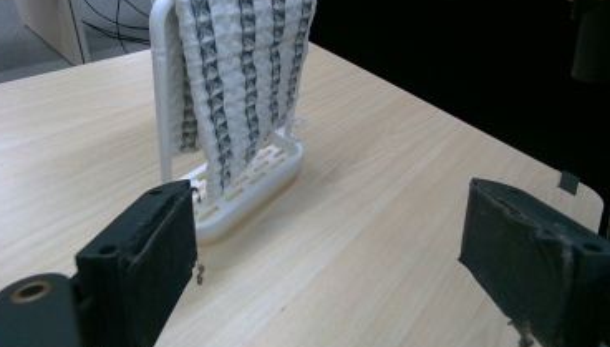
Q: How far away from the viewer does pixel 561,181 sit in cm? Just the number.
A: 46.0
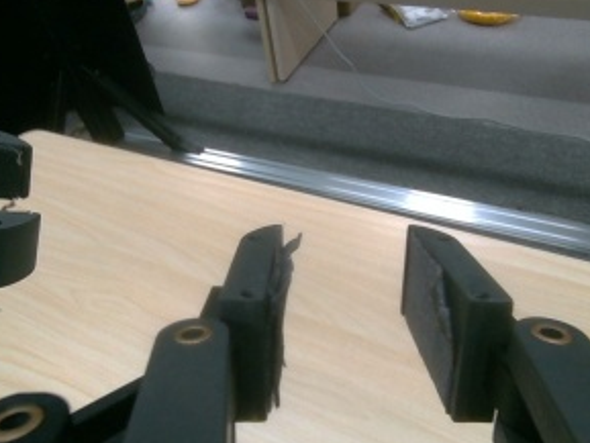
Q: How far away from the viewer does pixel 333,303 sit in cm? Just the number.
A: 33.4
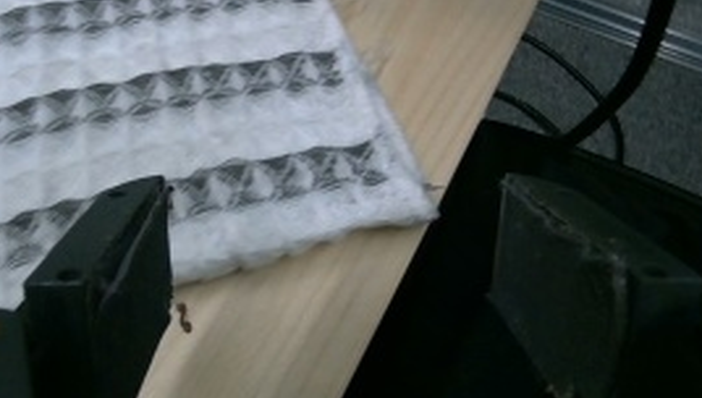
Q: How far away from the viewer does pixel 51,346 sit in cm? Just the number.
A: 6.3
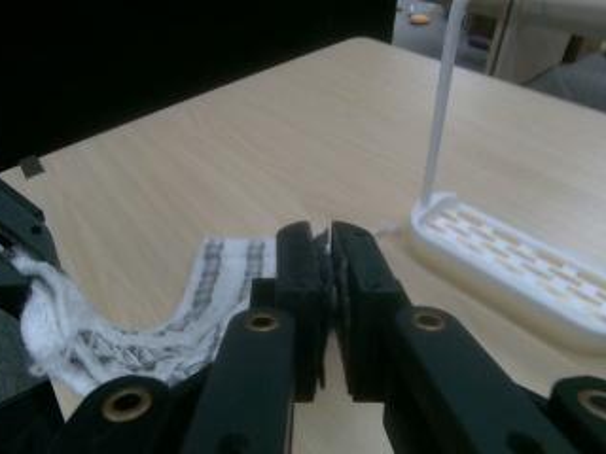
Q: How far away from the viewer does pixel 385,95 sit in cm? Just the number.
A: 53.8
